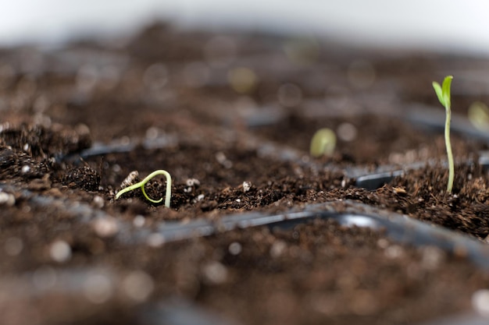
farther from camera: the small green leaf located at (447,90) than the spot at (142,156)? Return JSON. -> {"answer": false}
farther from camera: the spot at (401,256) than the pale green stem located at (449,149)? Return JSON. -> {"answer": false}
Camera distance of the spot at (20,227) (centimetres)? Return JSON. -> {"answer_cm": 13.3}
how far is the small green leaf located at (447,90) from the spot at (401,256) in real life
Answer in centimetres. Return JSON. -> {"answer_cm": 4.7}
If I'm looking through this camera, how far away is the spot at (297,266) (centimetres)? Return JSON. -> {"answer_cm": 13.1}
